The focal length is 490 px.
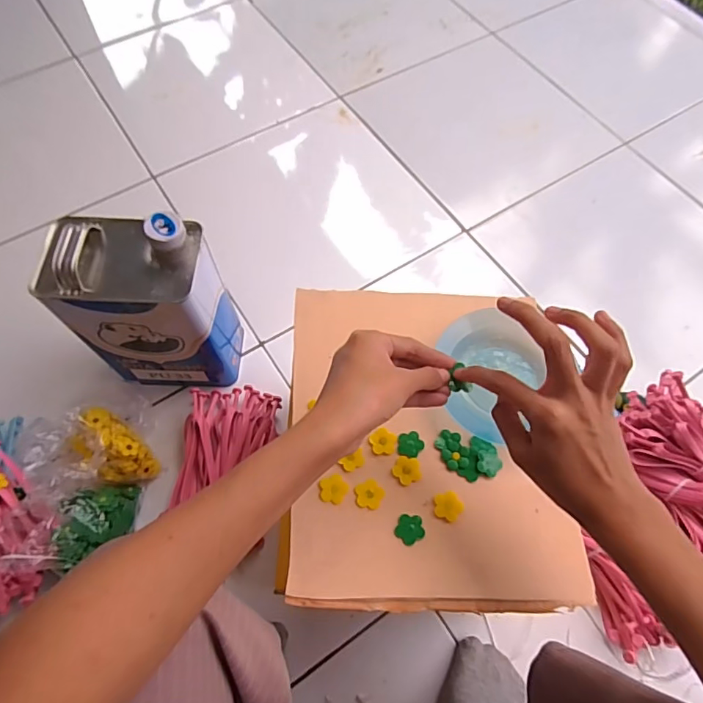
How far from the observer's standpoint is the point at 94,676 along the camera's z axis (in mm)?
207

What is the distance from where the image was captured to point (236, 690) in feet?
1.01

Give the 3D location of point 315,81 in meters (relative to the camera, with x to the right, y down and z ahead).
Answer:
(-0.070, -0.530, 0.955)

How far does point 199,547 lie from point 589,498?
231 millimetres

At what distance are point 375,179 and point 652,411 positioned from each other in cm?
57.5

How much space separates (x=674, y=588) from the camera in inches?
10.60

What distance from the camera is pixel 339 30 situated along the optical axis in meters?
1.03

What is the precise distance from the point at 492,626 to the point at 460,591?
0.26 metres

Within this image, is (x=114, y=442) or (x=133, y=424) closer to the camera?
(x=114, y=442)

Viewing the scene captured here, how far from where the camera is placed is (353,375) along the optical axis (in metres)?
0.31

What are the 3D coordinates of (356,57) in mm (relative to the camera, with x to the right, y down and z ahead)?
(10, -597, 987)

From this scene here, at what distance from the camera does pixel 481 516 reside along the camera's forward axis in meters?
0.40

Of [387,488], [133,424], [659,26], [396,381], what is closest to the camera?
[396,381]

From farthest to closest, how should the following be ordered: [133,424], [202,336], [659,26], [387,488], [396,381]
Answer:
[659,26] → [133,424] → [202,336] → [387,488] → [396,381]

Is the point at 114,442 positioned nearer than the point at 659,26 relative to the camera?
Yes

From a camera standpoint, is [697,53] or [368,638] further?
[697,53]

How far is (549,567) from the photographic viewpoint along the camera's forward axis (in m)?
0.38

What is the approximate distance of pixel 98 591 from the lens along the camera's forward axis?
8.63 inches

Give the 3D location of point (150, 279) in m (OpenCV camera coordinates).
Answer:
(-0.210, -0.074, 0.505)

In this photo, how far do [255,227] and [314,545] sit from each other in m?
0.62

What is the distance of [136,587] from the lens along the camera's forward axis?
0.737 ft

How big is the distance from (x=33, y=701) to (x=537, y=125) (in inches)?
41.46

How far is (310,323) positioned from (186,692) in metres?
0.30
